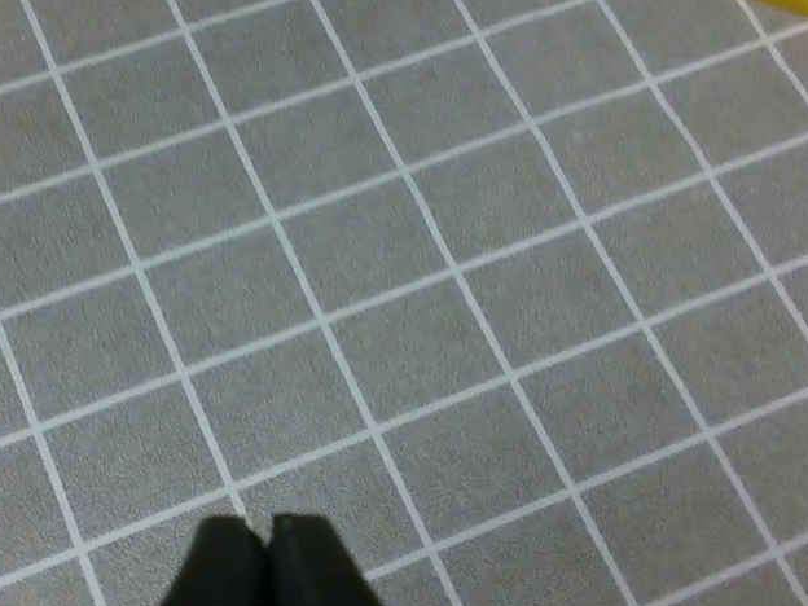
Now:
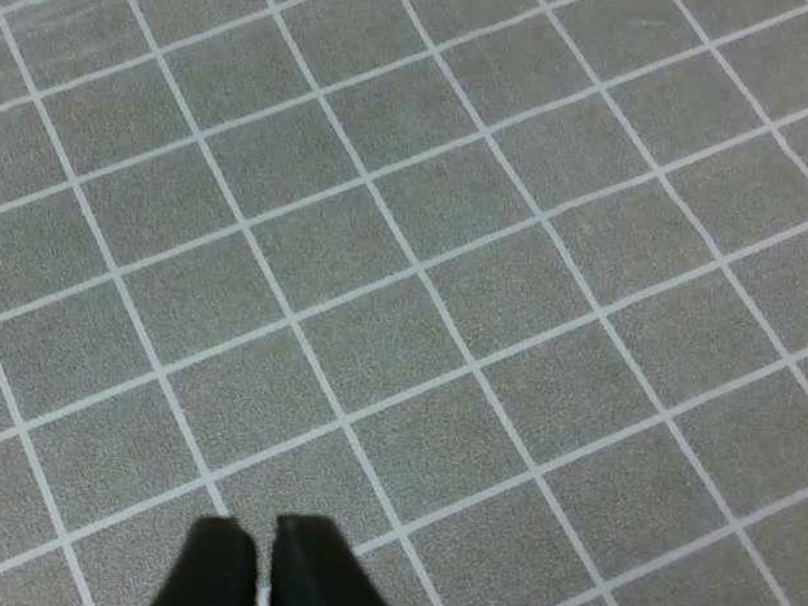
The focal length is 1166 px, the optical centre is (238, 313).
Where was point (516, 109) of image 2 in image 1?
[510, 13]
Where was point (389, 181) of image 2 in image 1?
[378, 83]
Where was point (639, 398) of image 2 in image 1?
[618, 306]
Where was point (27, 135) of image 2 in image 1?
[7, 22]
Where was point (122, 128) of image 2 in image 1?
[105, 18]
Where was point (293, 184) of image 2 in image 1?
[278, 81]
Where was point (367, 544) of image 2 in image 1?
[341, 441]
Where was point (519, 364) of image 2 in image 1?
[501, 270]
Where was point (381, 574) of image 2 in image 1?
[353, 472]
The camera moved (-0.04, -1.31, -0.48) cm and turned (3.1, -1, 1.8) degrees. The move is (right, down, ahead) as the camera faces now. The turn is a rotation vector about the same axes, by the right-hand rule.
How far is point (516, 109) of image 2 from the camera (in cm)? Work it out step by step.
In image 1: (510, 13)
Lens distortion: small
Corrected for the turn = (510, 13) rotated by (-3.1, 1, -1.8) degrees = (519, 70)
Parallax in y = 70 - 109 = -39 px
Pixels from centre = 70 - 313 = -243 px
Depth = (focal length * move down - pixels from centre * move ahead) / parallax = (1166 * (-1.31) - (-243) * (-0.48)) / (-39) = (-1527.46 - 116.64) / (-39) = -1644.1 / (-39) = 42.2 cm
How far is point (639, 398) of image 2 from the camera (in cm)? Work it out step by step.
In image 1: (618, 306)
Lens distortion: small
Corrected for the turn = (618, 306) rotated by (-3.1, 1, -1.8) degrees = (642, 357)
Parallax in y = 357 - 398 = -41 px
Pixels from centre = 357 - 313 = 44 px
Depth = (focal length * move down - pixels from centre * move ahead) / parallax = (1166 * (-1.31) - 44 * (-0.48)) / (-41) = (-1527.46 - (-21.12)) / (-41) = -1506.34 / (-41) = 36.7 cm
